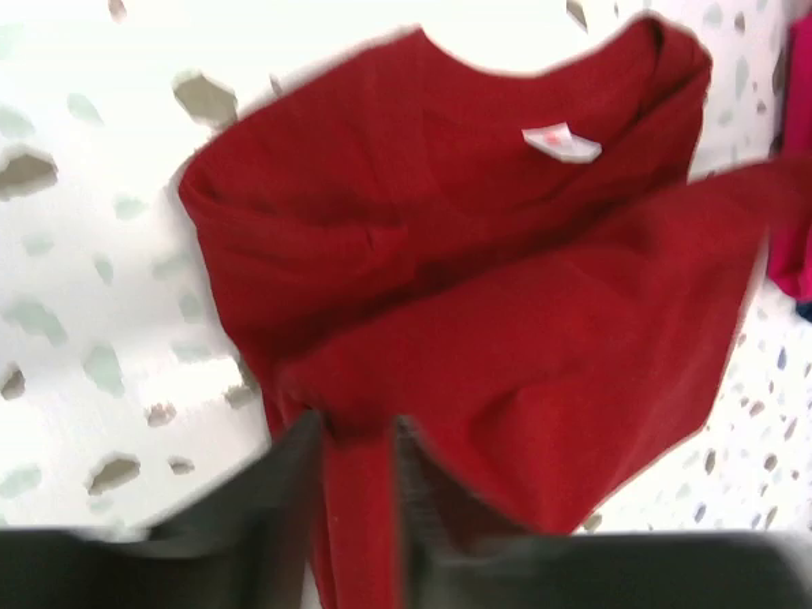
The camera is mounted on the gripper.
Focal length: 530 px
Which way the red cloth located at (410, 262) moves to reach the small white tag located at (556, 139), left or right in the image: right.
The answer for where the red cloth located at (410, 262) is vertically in the image relative to the small white tag is down.
